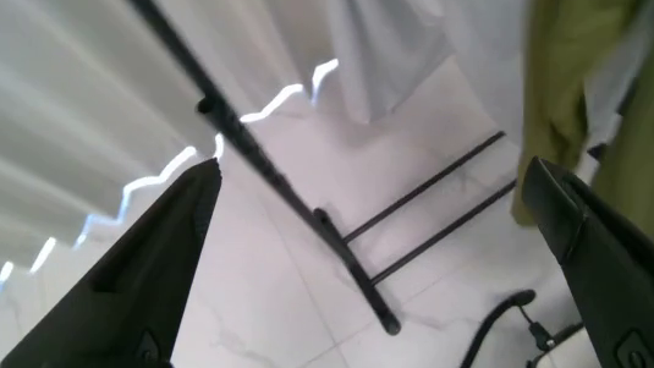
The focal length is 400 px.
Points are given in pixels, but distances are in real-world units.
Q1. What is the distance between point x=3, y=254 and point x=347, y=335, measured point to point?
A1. ~46.1 inches

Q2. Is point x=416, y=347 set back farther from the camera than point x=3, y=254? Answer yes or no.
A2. No

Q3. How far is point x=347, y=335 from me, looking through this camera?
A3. ~40.7 inches

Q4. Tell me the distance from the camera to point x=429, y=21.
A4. ~23.0 inches

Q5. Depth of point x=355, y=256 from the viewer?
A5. ~43.9 inches

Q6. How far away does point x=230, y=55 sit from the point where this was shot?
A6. ~48.5 inches

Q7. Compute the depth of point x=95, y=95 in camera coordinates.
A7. ~44.2 inches

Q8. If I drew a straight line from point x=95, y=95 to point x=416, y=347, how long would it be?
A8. ~42.9 inches

